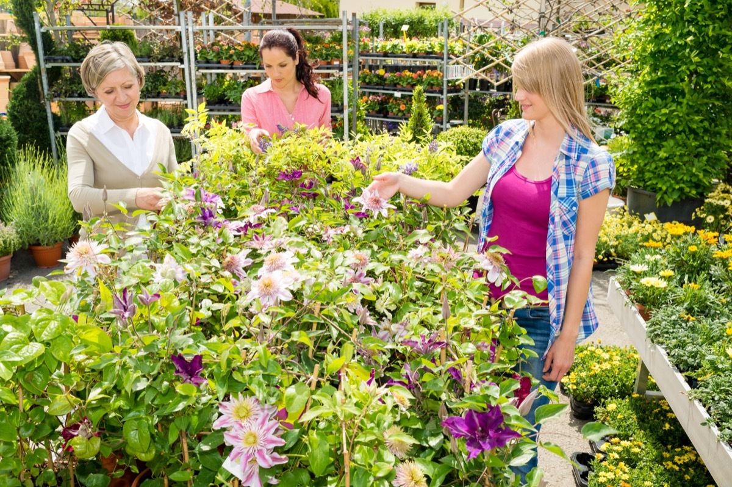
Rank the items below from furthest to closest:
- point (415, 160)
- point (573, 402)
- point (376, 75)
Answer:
point (376, 75) → point (573, 402) → point (415, 160)

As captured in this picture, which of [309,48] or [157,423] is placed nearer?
[157,423]

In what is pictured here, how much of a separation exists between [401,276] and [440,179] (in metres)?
0.72

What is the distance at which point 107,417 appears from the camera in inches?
41.7

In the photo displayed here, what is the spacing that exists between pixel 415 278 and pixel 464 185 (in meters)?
0.71

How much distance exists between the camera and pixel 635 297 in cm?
304

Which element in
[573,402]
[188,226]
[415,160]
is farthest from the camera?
[573,402]

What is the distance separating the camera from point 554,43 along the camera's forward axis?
1.88 m

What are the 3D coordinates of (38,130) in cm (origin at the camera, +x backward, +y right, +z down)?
(-710, -376, -130)

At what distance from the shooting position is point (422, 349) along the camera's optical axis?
3.58 feet

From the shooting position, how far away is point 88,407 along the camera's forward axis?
1.03 m

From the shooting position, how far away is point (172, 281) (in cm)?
119

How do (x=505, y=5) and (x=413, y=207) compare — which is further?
(x=505, y=5)

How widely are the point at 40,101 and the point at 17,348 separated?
7260 millimetres

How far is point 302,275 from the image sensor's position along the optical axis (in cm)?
116

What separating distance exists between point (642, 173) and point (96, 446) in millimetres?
5652

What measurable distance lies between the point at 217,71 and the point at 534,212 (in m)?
6.40

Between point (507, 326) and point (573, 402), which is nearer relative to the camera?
point (507, 326)

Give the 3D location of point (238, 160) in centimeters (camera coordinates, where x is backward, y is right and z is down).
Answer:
(-225, -47, -30)

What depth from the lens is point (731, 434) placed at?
1952 mm

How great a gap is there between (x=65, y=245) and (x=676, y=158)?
18.6 ft

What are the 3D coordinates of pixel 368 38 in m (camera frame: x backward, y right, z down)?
(-12.18, 0.04, -4.03)

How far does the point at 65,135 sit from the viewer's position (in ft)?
24.2
